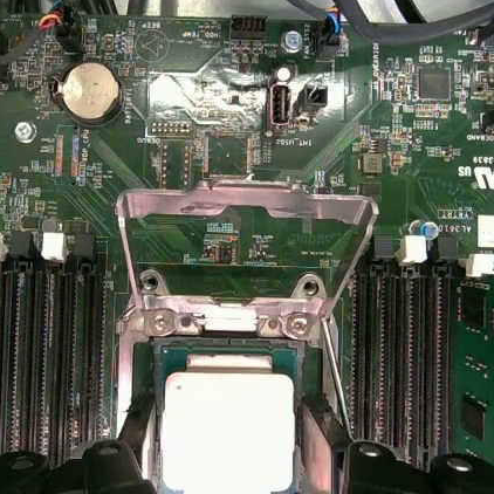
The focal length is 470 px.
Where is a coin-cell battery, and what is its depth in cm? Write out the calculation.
Position in the image: (89, 90)
Endpoints: (72, 65), (105, 123)
Size in the image = sqrt((105 - 72)**2 + (123 - 65)**2) = 67 px
Physical size ~ 2.3 cm
Distance = focal length * physical size / size in the image = 470 * 2.3 / 67 = 16.1 cm
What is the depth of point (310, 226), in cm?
16.4
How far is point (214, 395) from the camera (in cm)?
15.1
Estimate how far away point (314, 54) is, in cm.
16.7
